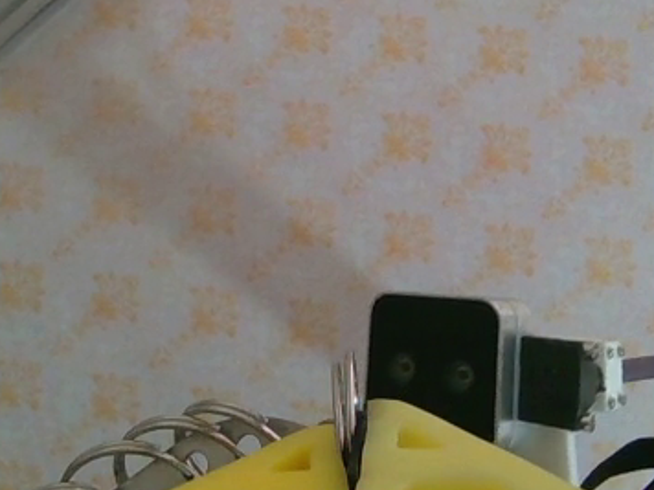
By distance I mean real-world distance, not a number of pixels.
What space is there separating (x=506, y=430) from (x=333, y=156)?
0.508 meters

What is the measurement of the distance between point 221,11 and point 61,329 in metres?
0.340

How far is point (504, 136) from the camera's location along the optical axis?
671 millimetres

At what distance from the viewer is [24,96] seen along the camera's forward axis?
27.38 inches

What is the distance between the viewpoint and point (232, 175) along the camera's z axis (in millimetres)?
689

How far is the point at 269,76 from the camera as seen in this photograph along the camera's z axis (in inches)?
26.91

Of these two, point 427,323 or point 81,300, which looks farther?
point 81,300

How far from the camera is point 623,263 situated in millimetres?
668

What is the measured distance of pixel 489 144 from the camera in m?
0.672

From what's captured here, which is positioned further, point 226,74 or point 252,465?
point 226,74

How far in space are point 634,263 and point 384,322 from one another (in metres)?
0.527

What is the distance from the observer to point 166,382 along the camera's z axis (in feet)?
2.288

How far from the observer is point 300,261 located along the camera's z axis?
27.07 inches

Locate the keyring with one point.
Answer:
[349,400]

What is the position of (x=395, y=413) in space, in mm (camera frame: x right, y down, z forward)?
(8, 20, 89)

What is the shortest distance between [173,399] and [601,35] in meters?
0.529

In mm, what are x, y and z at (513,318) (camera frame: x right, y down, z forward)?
(52, 20, 202)

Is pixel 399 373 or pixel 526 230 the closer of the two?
pixel 399 373
